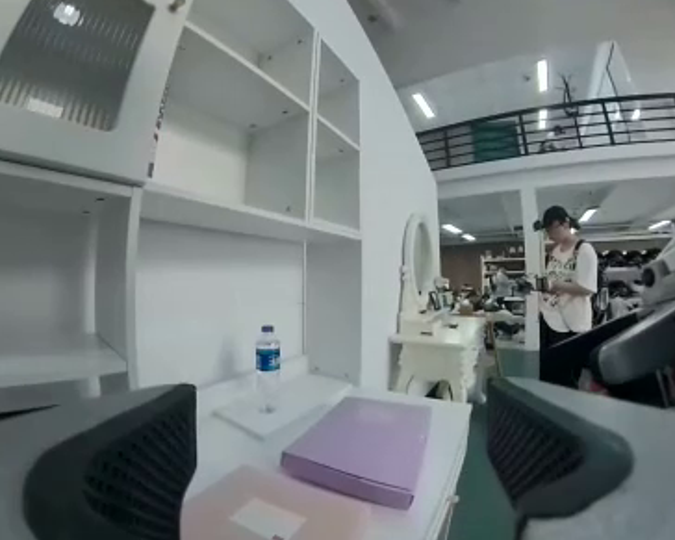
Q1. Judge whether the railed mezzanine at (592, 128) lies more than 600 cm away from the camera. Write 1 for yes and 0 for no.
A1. 0

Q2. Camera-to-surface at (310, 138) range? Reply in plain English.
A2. 68.8 cm or so.

